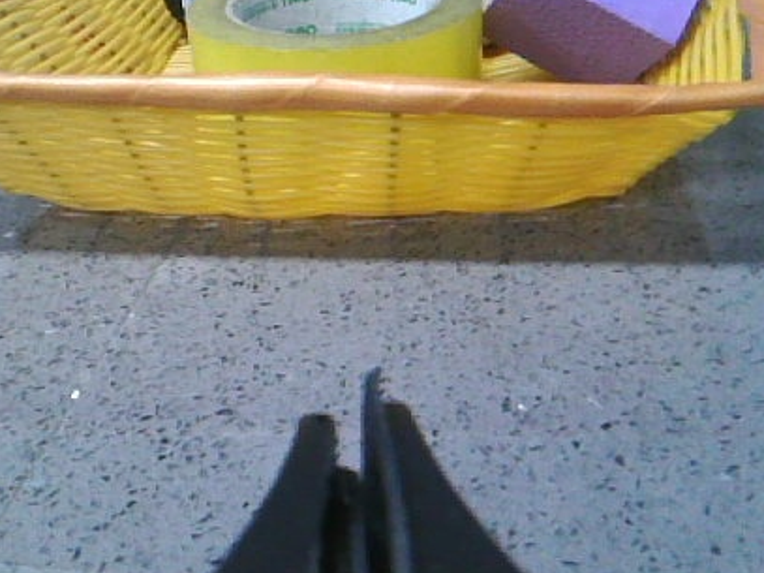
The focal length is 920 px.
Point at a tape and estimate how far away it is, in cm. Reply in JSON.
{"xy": [336, 19], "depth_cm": 39.1}
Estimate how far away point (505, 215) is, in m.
0.310
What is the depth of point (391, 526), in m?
0.085
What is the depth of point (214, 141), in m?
0.284
